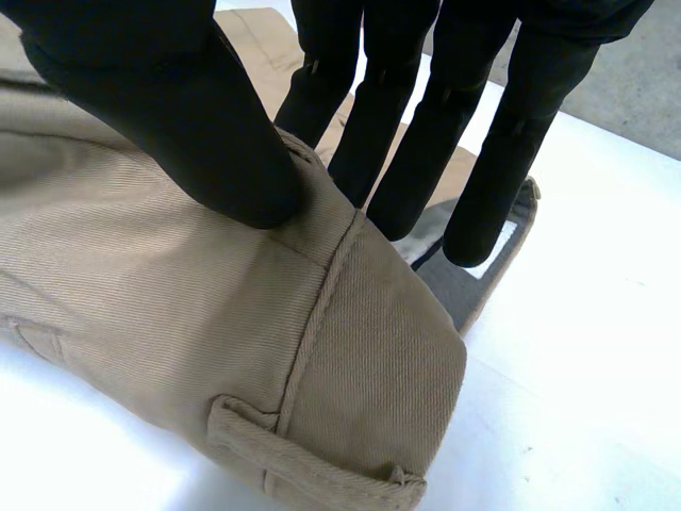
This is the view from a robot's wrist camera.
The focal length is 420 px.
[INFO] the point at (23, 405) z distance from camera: 168 millimeters.
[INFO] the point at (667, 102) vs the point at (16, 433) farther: The point at (667, 102).
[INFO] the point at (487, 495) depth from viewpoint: 178 millimeters.
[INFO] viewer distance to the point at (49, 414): 168 millimeters.
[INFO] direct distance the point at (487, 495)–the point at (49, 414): 185 millimeters.
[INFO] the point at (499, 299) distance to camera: 265 millimeters.
